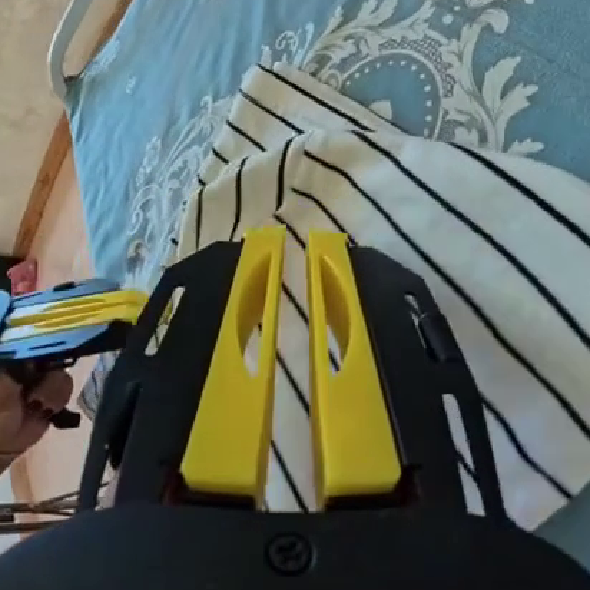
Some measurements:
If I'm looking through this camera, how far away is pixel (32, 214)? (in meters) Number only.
3.084

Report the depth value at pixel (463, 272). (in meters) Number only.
0.159

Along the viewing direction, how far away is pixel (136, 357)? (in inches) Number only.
3.1

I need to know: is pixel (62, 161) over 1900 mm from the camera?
Yes

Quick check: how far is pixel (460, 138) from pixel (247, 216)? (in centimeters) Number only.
13.0

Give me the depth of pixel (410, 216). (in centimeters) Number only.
17.2

